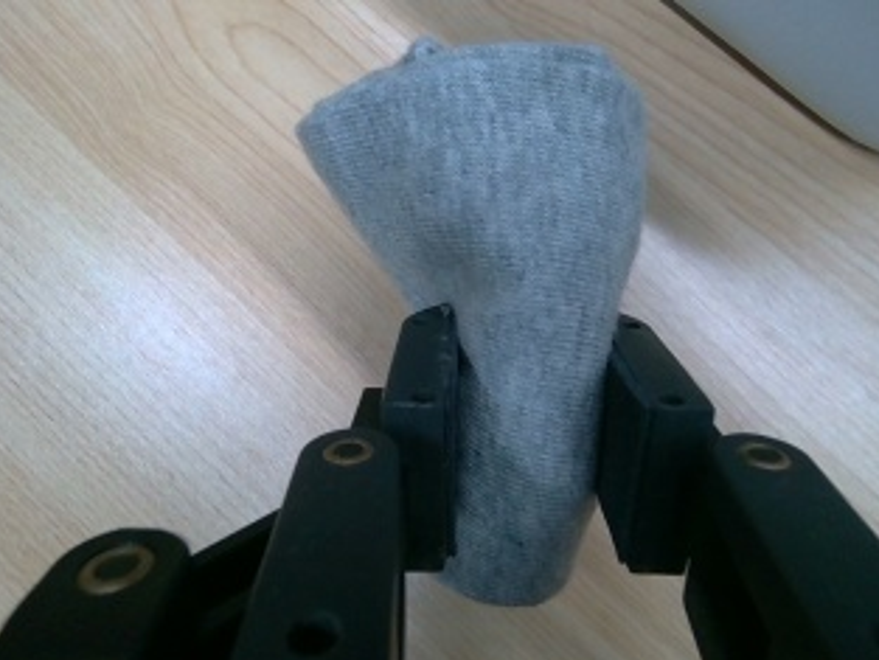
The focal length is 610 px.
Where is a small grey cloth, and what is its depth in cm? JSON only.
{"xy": [478, 147], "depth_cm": 7.9}
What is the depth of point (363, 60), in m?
0.144
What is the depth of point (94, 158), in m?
0.143
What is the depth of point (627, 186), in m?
0.084
